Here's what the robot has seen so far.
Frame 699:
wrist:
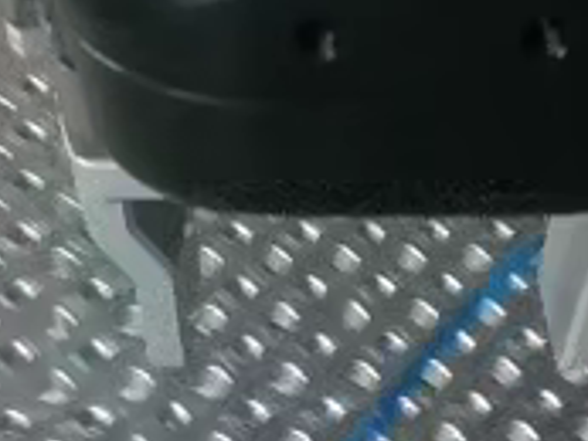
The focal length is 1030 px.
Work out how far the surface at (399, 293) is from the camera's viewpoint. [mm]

294 millimeters

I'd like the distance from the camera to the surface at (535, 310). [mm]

297 millimeters

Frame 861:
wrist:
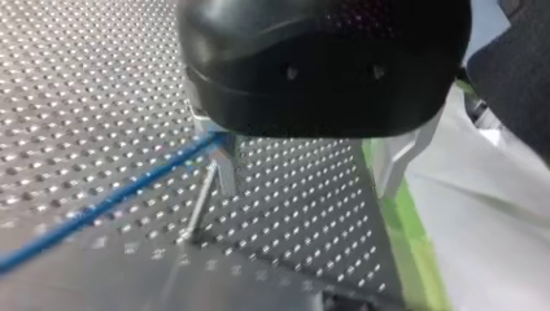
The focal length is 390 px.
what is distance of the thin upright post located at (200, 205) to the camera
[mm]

291 millimeters

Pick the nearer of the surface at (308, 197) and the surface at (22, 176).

the surface at (22, 176)

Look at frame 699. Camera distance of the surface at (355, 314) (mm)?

290 millimeters

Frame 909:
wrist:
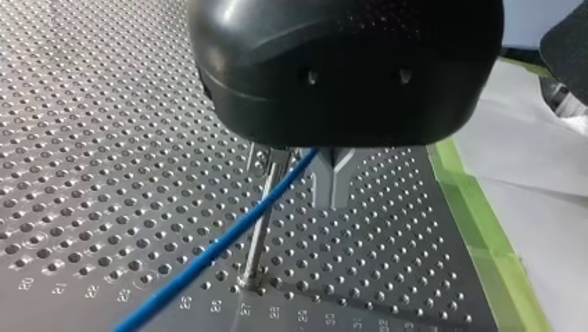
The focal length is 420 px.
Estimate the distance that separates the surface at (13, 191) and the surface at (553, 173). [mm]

587 millimeters

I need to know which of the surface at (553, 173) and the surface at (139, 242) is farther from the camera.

the surface at (553, 173)

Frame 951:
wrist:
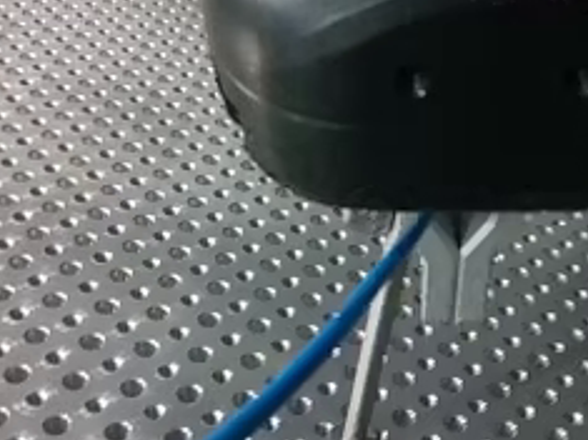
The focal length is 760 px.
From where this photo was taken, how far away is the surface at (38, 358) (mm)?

292 millimeters

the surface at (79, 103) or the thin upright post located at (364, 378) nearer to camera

the thin upright post located at (364, 378)

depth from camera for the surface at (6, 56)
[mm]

480 millimeters

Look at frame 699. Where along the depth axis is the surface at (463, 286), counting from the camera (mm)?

299 millimeters

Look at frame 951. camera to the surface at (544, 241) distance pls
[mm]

387 millimeters

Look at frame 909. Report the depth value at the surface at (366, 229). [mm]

376 millimeters

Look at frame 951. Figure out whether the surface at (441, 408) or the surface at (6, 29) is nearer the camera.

the surface at (441, 408)

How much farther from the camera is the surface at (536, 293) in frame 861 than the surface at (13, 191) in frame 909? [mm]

108 millimeters

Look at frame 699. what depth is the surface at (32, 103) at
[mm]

324 millimeters

